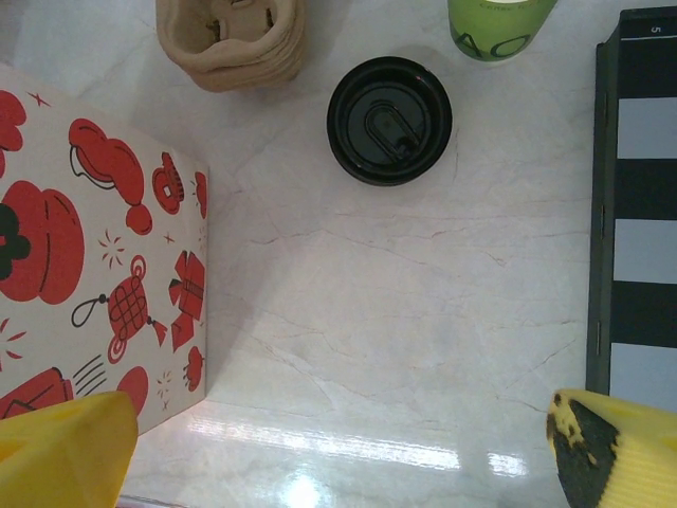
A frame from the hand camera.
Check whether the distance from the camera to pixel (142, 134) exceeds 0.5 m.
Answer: No.
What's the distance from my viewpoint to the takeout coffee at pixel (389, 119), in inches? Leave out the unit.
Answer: 12.5
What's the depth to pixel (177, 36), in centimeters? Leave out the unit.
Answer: 30.4
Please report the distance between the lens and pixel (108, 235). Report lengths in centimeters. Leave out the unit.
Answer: 23.4
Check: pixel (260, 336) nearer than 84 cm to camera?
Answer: Yes.
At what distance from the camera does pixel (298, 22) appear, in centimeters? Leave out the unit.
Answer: 29.4
